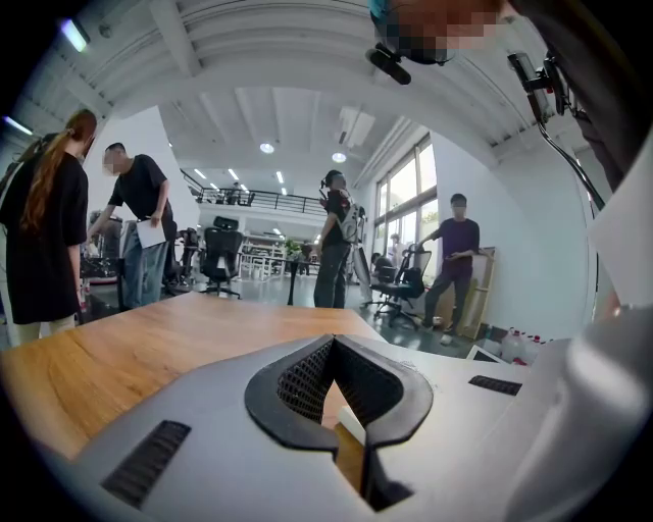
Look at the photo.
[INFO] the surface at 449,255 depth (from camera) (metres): 1.50
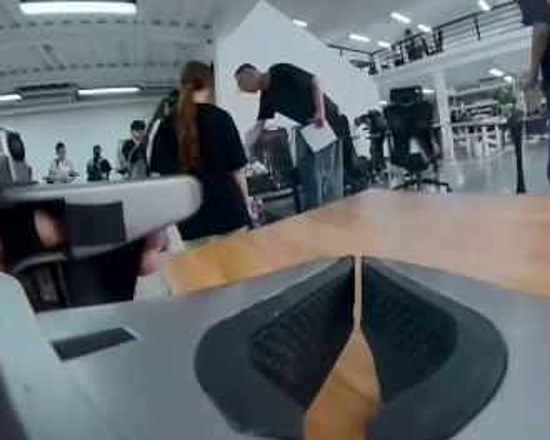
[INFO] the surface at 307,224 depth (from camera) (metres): 0.99
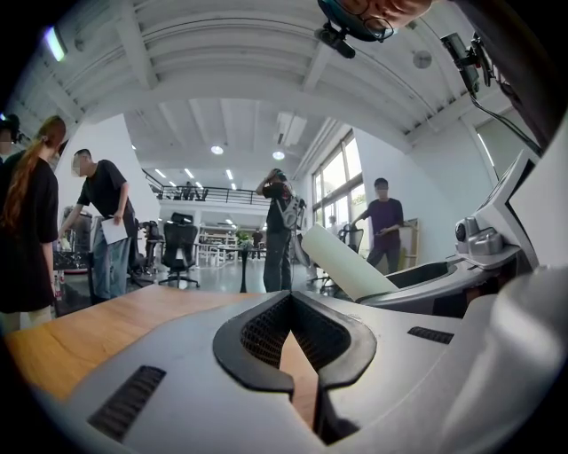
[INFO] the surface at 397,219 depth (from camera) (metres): 1.40
